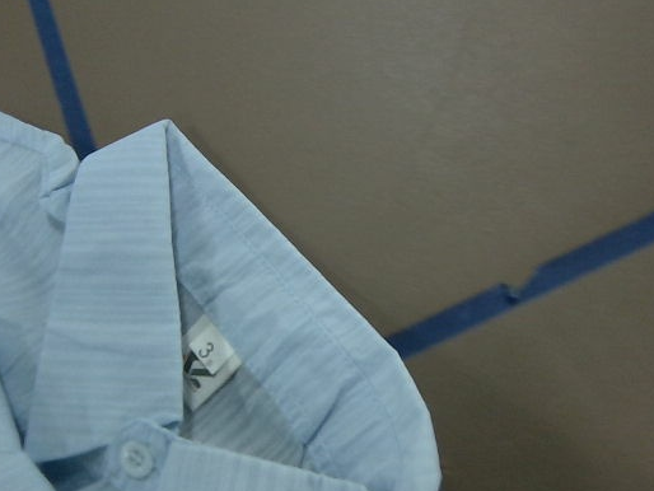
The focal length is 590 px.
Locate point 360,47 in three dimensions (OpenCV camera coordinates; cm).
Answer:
(1.4, -8.3, 24.6)

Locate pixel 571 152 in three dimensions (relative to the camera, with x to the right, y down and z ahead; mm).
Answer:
(89, -34, 214)

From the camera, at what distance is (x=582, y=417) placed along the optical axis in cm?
18.5

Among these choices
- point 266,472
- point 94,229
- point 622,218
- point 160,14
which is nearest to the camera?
point 266,472

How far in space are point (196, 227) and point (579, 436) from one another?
15.0cm

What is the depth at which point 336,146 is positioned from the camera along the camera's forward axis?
9.21 inches

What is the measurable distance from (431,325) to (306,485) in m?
0.070

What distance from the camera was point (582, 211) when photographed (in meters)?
0.206

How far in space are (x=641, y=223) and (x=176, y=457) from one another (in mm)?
171

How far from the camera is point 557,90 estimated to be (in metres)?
0.223

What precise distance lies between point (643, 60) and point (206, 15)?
183 mm

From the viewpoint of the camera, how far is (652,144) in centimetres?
20.9

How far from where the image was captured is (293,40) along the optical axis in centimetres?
25.4

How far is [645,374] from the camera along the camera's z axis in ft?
0.608

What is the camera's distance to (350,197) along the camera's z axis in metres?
0.226

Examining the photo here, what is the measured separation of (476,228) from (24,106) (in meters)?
0.209

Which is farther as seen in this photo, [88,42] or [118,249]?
[88,42]

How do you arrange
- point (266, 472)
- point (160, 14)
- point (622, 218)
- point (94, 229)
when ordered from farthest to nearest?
point (160, 14), point (94, 229), point (622, 218), point (266, 472)

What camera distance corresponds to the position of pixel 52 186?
0.245 meters

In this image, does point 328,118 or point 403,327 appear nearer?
point 403,327

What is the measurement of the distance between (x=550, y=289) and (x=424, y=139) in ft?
0.241

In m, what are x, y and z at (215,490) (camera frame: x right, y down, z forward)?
(-0.032, 0.071, 0.169)

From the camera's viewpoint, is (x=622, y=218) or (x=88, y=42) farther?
(x=88, y=42)
